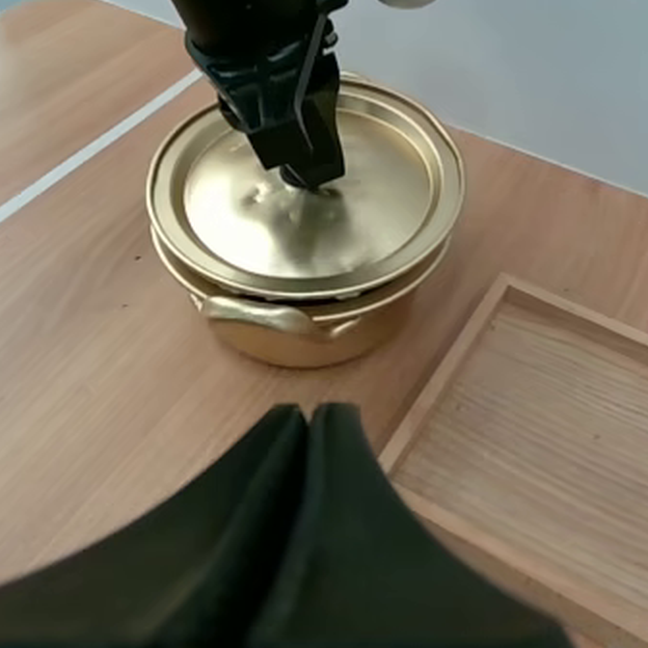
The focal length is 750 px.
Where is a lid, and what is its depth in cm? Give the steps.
Location: (269, 240)
Endpoints: (153, 228), (460, 162)
Apparent size = sqrt((460 - 153)^2 + (228 - 162)^2) = 314 px
Real size ≈ 17.3 cm
Distance = focal length * real size / apparent size = 750 * 17.3 / 314 = 41.3 cm
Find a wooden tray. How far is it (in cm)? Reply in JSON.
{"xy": [637, 486], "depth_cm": 37.1}
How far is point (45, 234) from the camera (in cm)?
48.9
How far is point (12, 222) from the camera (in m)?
0.495
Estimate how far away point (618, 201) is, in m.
0.541
